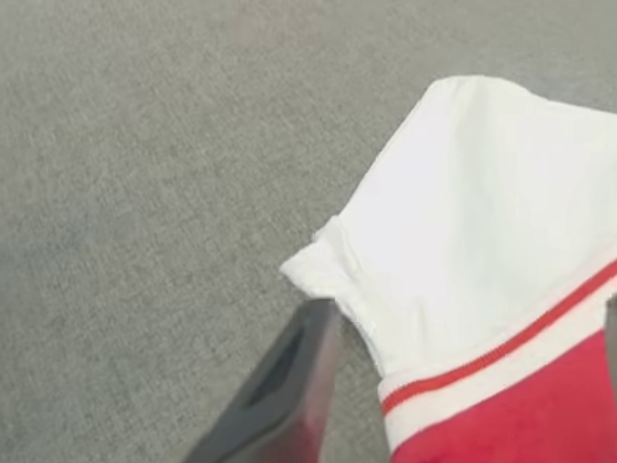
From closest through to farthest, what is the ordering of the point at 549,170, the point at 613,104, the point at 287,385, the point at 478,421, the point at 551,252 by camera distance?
the point at 287,385
the point at 478,421
the point at 551,252
the point at 549,170
the point at 613,104

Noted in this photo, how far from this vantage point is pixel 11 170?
0.27 m

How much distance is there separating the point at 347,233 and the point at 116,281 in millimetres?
72

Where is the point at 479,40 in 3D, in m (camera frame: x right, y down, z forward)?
(0.074, -0.084, 0.284)

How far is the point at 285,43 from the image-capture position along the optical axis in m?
0.29

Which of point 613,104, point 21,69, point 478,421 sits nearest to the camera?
point 478,421

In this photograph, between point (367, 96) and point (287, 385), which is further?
point (367, 96)

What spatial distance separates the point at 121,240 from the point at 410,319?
0.334ft

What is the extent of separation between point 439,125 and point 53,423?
15.1 cm

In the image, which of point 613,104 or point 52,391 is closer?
point 52,391

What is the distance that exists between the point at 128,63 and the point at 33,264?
0.347ft

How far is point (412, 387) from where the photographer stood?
0.539 feet

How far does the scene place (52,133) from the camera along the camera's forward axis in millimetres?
276

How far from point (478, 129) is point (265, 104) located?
8.5 cm

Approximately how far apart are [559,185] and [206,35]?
0.574ft

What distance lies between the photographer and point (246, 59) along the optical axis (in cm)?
29.0

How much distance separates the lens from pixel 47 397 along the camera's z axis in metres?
0.20

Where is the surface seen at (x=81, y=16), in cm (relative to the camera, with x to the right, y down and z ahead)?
(-10.1, -9.8, 33.4)

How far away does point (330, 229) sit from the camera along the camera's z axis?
207 millimetres

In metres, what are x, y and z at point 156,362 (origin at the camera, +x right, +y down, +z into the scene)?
(-0.041, 0.037, 0.197)

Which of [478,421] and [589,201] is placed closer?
[478,421]

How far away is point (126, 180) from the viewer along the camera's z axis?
250 millimetres

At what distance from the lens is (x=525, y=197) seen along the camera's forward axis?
20.2cm
